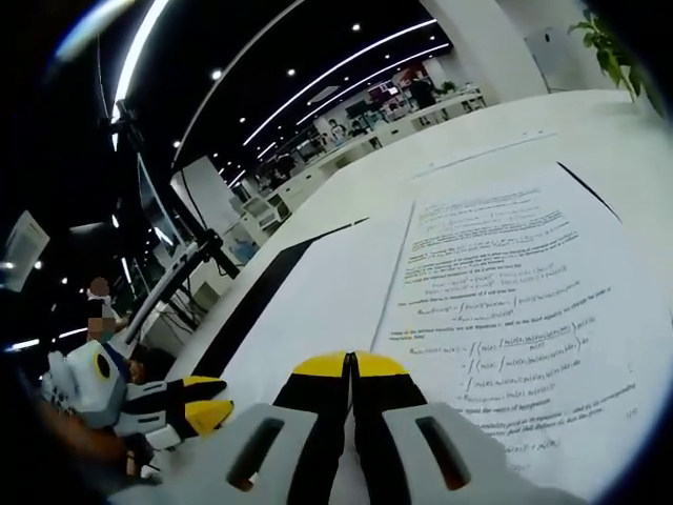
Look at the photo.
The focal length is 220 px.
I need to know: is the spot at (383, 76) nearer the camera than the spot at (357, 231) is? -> no
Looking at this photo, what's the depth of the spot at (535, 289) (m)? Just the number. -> 0.09
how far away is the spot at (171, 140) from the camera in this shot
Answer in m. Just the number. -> 2.56
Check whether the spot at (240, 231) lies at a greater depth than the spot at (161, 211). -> yes
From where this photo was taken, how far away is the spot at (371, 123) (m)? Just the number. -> 4.64
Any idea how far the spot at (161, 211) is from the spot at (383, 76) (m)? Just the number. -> 6.76
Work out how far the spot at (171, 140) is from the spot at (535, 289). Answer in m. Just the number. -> 4.48
